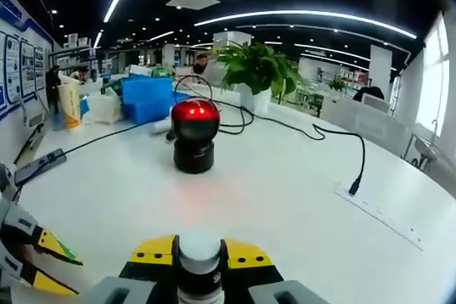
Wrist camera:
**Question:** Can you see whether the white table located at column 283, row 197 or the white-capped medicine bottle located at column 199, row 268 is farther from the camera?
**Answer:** The white table.

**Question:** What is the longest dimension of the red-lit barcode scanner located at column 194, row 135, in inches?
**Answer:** 5 inches.

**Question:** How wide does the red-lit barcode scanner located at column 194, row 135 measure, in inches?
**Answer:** 3 inches.

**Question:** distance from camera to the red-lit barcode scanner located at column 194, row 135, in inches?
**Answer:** 12 inches.

